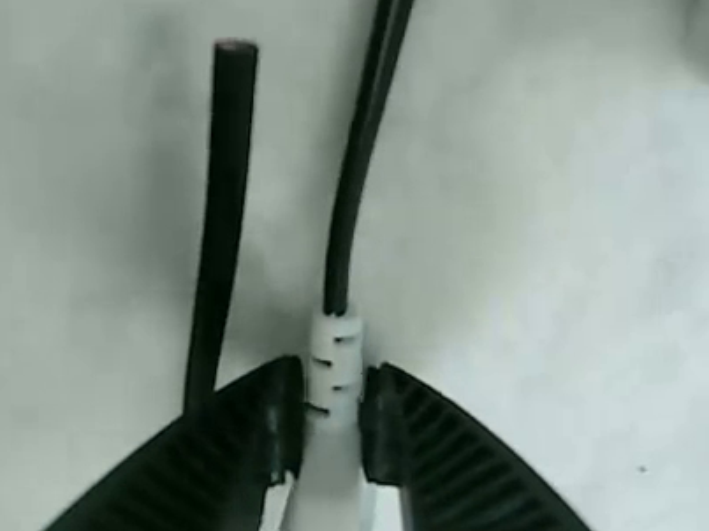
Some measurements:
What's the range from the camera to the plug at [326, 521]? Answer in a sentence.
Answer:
Seen from the camera, the plug at [326, 521] lies at a depth of 13.2 centimeters.
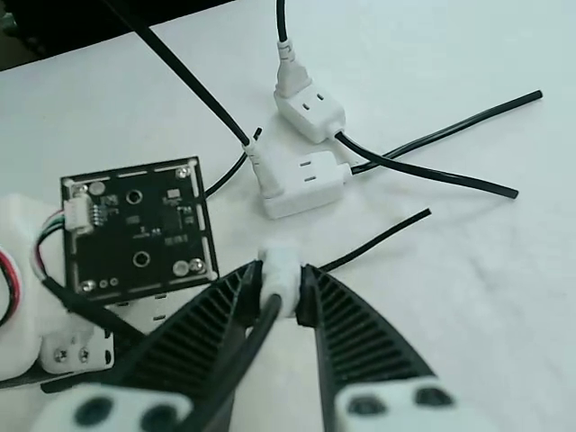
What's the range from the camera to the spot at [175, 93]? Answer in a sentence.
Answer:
Seen from the camera, the spot at [175, 93] lies at a depth of 34.6 centimeters.
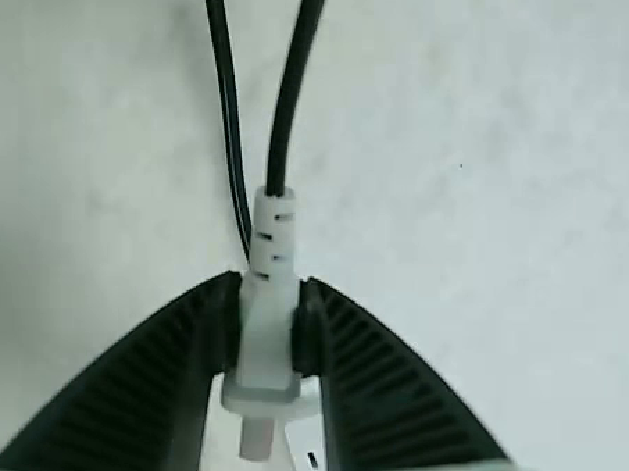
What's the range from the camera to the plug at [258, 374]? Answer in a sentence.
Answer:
Seen from the camera, the plug at [258, 374] lies at a depth of 13.1 centimeters.
